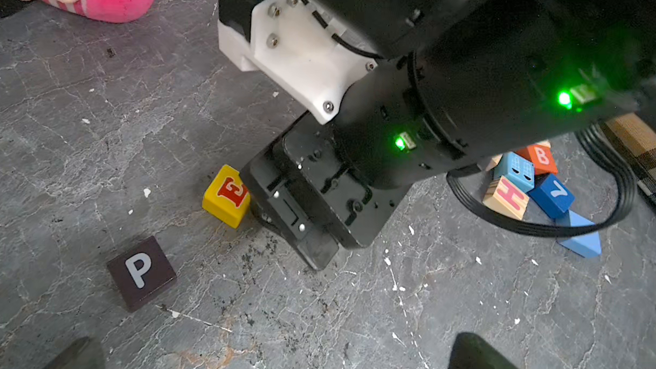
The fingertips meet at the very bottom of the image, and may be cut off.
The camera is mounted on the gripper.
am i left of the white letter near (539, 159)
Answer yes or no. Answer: yes
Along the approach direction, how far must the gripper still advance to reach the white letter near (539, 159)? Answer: 256 mm
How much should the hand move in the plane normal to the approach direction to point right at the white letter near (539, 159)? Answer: right: 258 mm, down: 77 mm
